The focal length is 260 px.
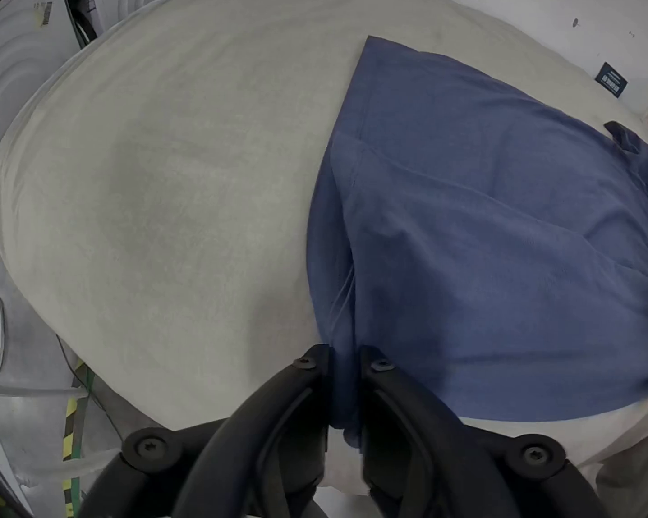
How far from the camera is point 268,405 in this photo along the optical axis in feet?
0.225

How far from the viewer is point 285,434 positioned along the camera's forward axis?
62mm

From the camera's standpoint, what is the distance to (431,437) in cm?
5.2

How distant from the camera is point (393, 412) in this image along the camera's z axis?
6.6 centimetres

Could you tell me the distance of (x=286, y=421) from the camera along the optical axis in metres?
0.064

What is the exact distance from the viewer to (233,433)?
0.054 m

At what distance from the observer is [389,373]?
0.280 ft

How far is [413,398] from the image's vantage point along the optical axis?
6.9cm
